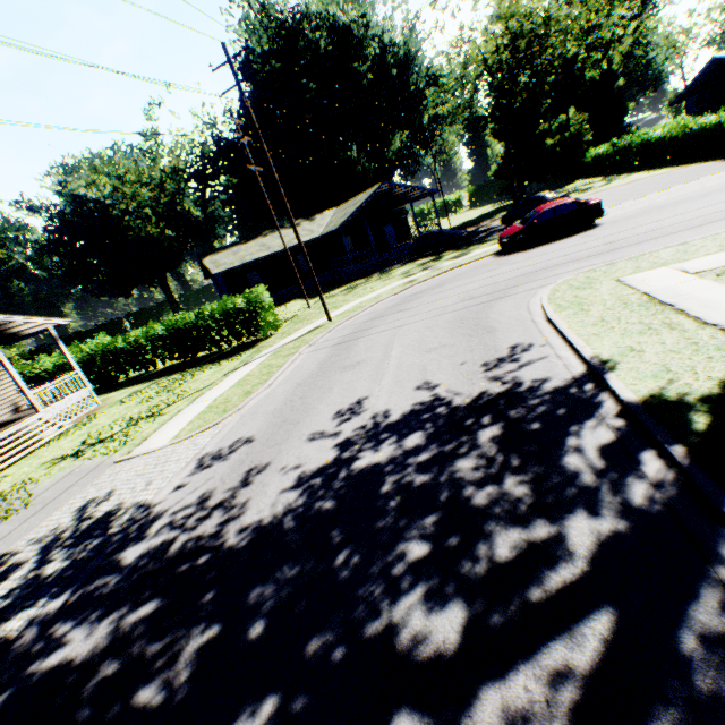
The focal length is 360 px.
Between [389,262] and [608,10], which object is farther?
[608,10]

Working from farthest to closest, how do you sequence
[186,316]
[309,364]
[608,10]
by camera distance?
[608,10] > [186,316] > [309,364]

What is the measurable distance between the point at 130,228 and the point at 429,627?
68728 millimetres

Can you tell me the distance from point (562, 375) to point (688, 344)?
1981 millimetres

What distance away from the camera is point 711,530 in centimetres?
352

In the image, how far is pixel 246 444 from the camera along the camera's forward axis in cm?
870

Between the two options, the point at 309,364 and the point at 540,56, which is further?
the point at 540,56

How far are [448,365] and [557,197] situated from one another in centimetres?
2300

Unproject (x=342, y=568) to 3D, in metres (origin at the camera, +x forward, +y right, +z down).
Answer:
(4.54, -0.25, 2.58)

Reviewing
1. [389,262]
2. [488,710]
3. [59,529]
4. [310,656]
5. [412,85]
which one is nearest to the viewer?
[488,710]

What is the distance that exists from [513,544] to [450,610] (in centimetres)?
102

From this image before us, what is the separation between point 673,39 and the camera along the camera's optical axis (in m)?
68.1

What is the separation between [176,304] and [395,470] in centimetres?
7262

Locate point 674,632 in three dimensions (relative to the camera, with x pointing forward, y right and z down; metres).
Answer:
(2.92, 2.51, 2.17)

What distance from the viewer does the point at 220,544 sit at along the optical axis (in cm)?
572

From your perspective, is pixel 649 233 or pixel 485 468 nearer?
pixel 485 468

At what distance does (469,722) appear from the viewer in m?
2.83

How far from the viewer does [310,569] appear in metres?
4.69

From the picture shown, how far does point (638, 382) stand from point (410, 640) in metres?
5.09

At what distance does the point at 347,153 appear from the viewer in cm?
4419

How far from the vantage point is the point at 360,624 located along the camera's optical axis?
3.82m

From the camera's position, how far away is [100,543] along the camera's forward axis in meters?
6.90

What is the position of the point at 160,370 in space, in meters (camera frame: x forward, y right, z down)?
(22.59, -12.60, 0.53)
